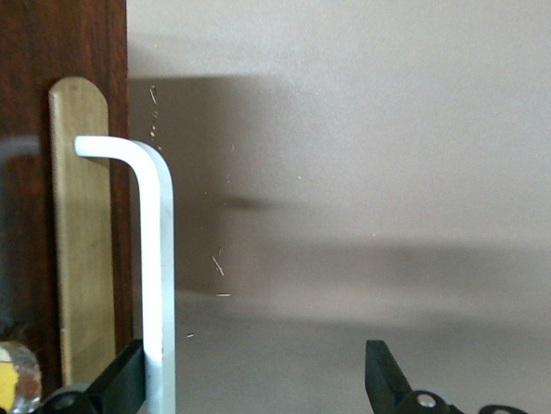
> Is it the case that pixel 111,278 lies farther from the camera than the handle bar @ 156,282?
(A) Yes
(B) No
A
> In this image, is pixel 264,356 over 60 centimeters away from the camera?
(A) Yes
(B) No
B
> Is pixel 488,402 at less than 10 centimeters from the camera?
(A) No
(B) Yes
A
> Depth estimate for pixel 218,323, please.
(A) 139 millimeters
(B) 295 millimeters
B
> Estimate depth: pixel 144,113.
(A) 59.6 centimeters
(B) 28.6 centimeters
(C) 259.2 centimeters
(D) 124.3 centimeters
B
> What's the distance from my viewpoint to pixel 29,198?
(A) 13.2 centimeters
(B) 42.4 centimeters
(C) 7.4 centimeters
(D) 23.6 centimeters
A
